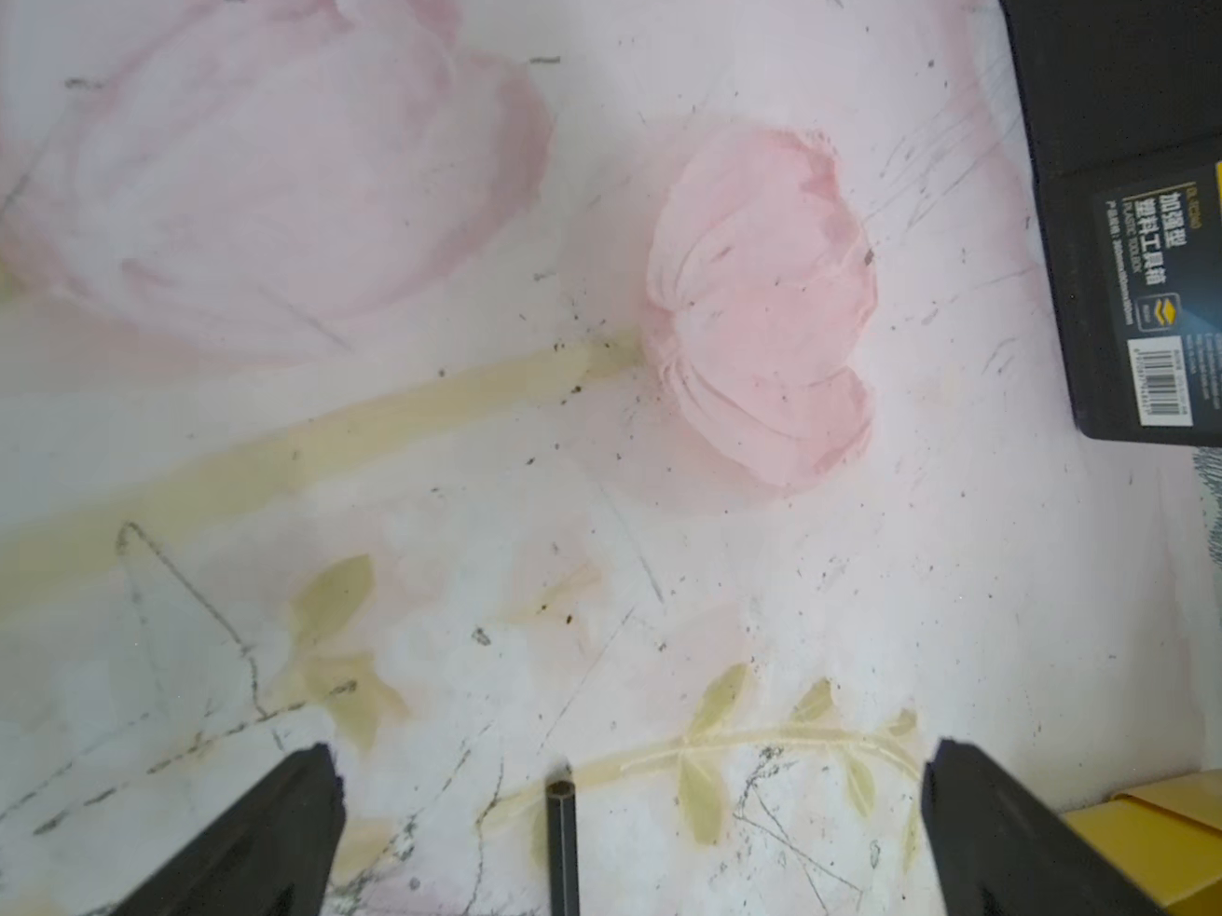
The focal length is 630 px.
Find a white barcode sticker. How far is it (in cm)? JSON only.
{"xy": [1159, 361], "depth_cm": 28.5}
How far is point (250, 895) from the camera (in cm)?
7.6
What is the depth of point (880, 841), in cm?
23.6
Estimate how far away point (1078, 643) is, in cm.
33.9
